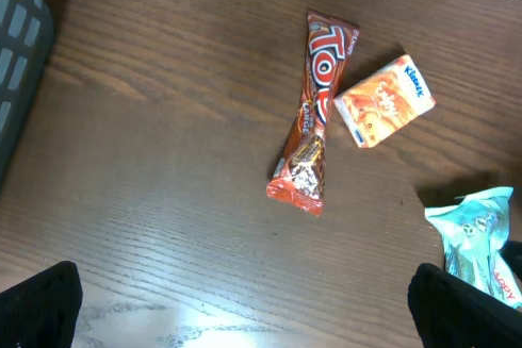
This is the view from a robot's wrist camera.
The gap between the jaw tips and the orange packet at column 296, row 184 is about 8.3 in.
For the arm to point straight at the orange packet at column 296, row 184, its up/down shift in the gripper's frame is 3.1 in down.
